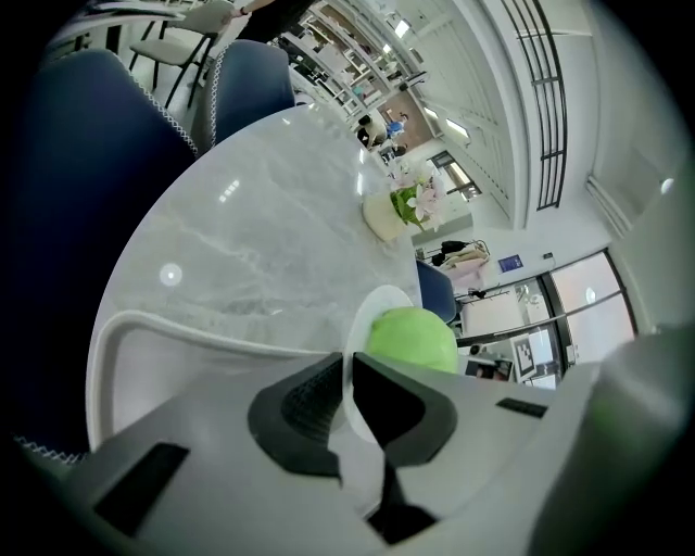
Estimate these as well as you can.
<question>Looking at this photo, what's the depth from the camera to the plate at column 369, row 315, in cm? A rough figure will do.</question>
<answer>The plate at column 369, row 315 sits about 13 centimetres away.</answer>
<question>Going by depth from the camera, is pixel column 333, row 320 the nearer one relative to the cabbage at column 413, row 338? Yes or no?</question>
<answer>No.</answer>
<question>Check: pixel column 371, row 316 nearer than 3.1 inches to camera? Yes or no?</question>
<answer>No.</answer>
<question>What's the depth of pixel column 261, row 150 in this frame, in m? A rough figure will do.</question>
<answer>Somewhere near 0.20 metres.</answer>
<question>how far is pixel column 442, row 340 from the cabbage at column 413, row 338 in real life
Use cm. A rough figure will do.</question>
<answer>3 centimetres or so.</answer>
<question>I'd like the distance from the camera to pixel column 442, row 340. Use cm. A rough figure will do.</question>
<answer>I'd say 12 centimetres.</answer>
